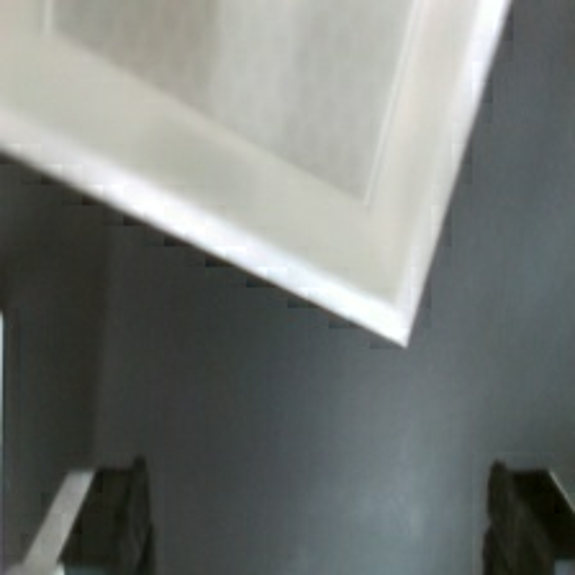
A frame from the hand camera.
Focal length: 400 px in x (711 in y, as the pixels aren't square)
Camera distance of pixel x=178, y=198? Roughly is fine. 8 centimetres.
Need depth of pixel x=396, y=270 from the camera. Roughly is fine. 9 centimetres.
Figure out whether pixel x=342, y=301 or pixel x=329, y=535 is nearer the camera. Pixel x=342, y=301.
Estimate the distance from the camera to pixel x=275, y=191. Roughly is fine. 11 centimetres.
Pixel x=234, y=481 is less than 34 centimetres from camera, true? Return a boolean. True
